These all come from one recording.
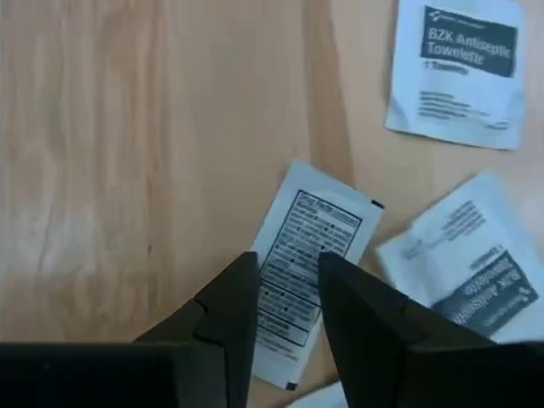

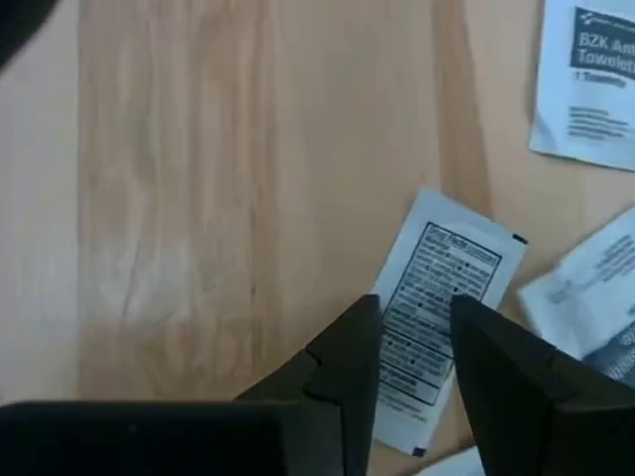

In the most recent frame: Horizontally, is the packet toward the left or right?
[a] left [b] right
b
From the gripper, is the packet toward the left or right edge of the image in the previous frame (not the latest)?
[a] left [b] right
b
